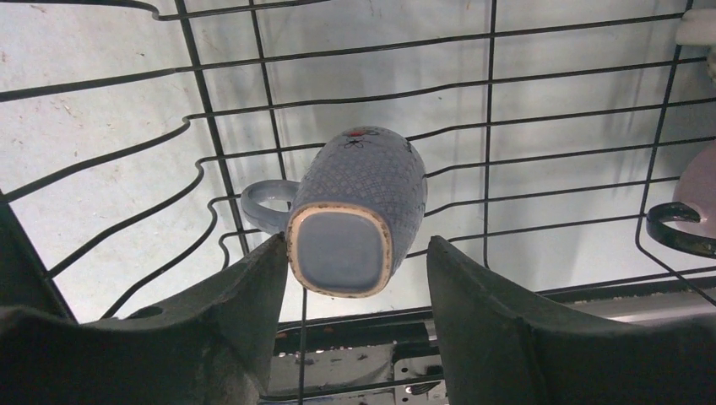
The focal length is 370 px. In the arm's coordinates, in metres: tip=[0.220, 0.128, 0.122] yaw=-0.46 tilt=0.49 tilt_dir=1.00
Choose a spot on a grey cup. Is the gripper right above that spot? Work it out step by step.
Grey cup: pixel (351, 221)
Going straight down, the gripper lands at: (357, 243)
Gap right in the picture ≈ -0.003 m
Gap up in the picture ≈ 0.017 m
Picture right, in the arm's axes = (cos(yaw), sin(yaw)) = (cos(-0.46), sin(-0.46)) = (0.896, -0.444)
Picture up, in the arm's axes = (-sin(yaw), cos(yaw)) = (0.444, 0.896)
Move = gap right · picture right + gap up · picture up = -0.003 · (0.896, -0.444) + 0.017 · (0.444, 0.896) = (0.005, 0.017) m
Goal = tip + move = (0.220, 0.128) + (0.005, 0.017) = (0.225, 0.145) m
Length of the move = √(0.005² + 0.017²) = 0.018 m
Lined up (within 0.02 m)? 0.018 < 0.02, so yes
